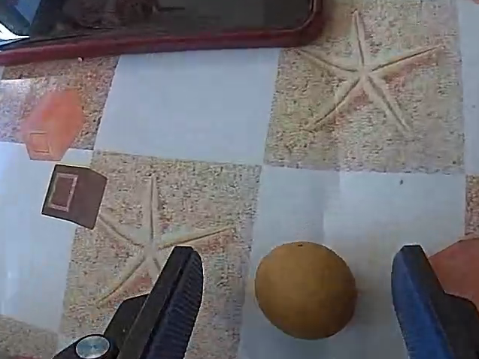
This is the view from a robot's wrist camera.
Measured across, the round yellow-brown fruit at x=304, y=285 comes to 0.026 m.
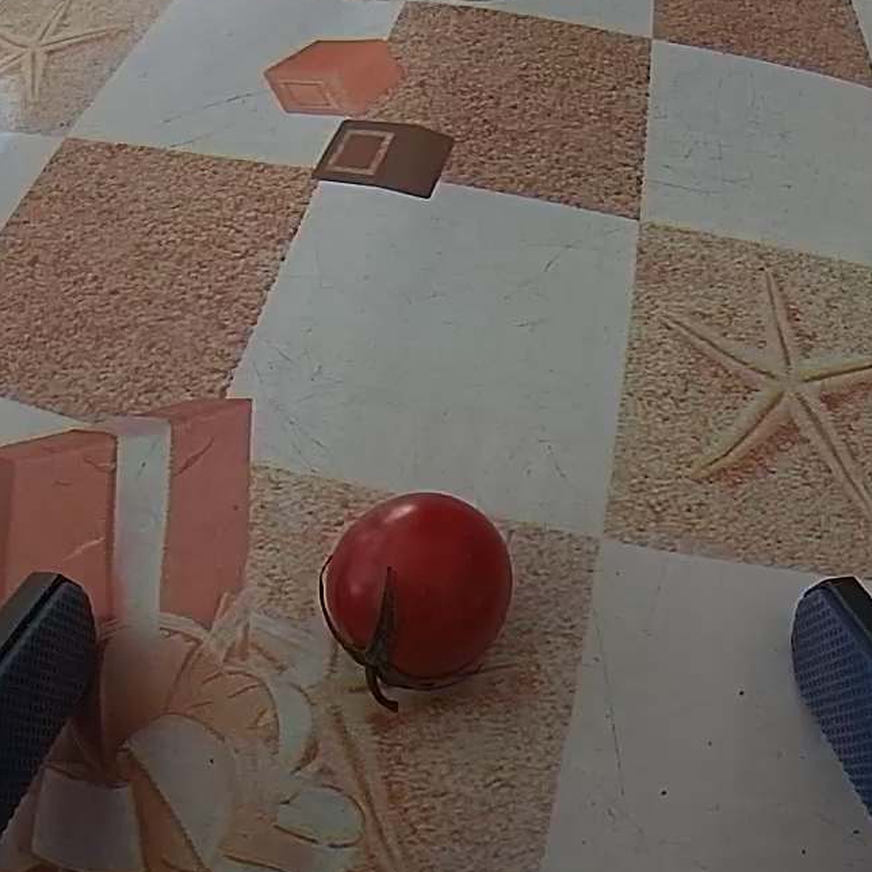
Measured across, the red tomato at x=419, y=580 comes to 0.024 m.
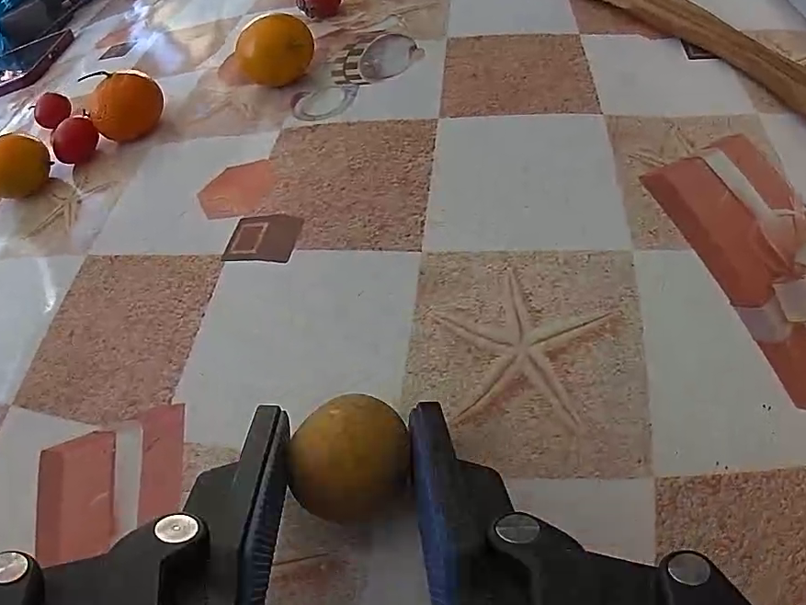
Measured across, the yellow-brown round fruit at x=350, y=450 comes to 0.023 m.
